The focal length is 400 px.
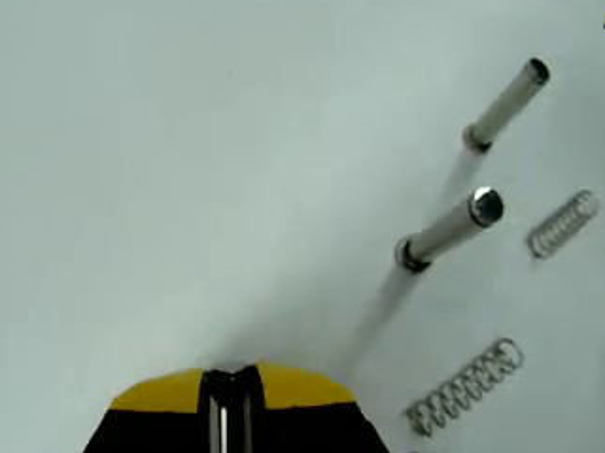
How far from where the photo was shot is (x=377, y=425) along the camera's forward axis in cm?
14.2

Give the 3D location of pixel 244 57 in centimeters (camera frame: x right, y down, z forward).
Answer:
(-2.6, -8.2, 18.1)

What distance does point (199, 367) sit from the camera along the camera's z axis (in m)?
0.138

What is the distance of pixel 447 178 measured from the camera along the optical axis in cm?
17.7

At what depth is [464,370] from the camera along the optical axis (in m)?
0.152

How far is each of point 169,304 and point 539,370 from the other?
16.9 centimetres

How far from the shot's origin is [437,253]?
0.466ft

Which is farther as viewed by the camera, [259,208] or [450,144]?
[450,144]

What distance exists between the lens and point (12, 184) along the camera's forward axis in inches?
5.67

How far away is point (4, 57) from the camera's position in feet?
0.531

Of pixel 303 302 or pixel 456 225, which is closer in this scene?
pixel 456 225

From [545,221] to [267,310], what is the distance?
140 mm

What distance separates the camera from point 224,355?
0.461 ft

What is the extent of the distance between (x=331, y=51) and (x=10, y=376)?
0.212m

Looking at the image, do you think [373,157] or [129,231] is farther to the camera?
[373,157]

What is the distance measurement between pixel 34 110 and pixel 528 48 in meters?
0.299

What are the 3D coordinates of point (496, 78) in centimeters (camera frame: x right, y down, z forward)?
(11.7, -8.1, 20.4)

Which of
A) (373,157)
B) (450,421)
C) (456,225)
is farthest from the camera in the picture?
(373,157)

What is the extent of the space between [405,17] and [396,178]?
0.349 ft

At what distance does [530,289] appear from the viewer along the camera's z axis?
0.168m

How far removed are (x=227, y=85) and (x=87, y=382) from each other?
0.467 feet

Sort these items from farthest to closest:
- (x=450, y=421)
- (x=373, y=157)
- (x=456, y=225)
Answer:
(x=373, y=157), (x=450, y=421), (x=456, y=225)

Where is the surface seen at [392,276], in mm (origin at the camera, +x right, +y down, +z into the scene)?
(37, 21, 160)
